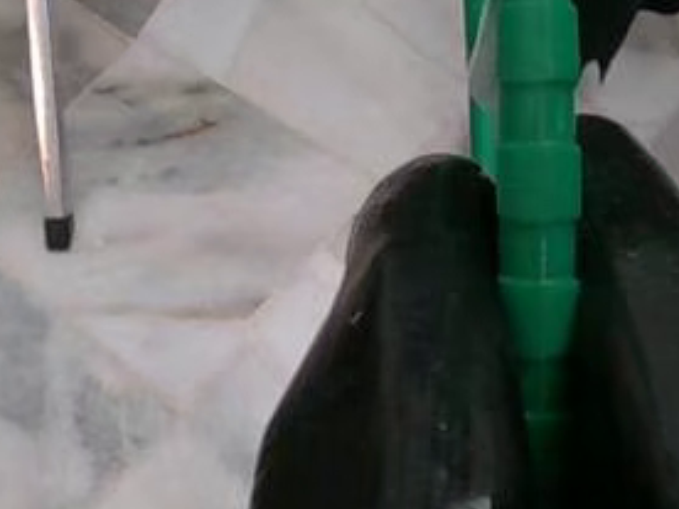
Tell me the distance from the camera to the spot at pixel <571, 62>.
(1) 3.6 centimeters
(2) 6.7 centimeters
2
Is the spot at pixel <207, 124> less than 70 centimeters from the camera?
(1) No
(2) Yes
1
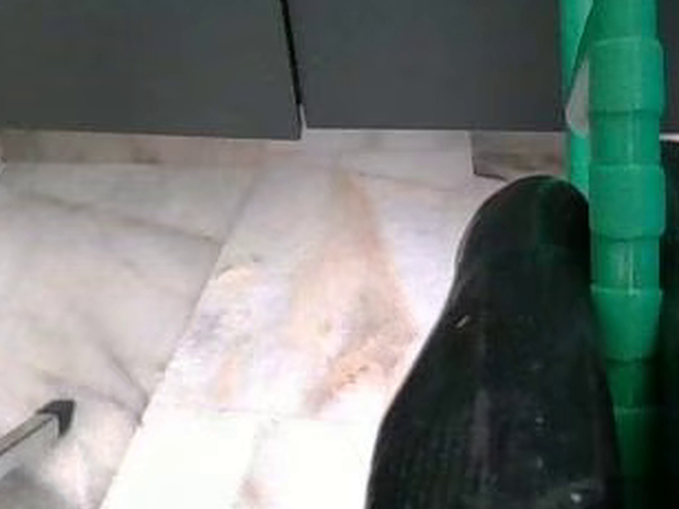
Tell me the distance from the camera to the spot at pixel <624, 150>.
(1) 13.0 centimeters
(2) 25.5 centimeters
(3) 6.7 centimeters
3
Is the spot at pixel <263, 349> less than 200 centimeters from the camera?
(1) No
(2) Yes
2
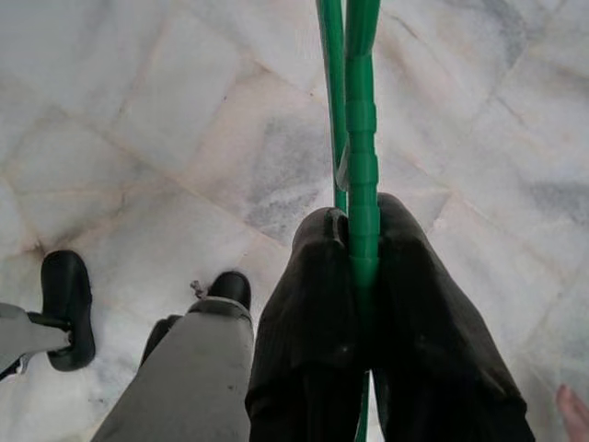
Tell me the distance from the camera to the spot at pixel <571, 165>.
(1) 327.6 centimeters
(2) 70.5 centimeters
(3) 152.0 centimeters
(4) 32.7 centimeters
2
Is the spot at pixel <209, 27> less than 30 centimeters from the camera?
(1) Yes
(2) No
2
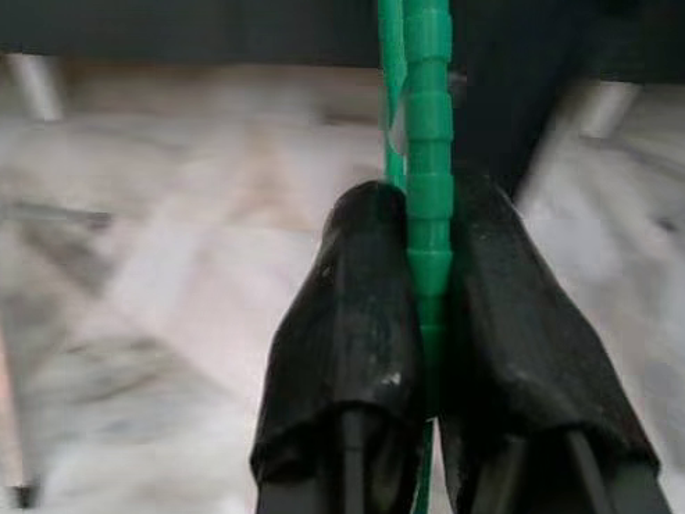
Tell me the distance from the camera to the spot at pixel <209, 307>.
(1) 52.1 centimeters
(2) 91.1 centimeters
2
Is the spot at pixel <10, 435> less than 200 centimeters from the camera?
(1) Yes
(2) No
1
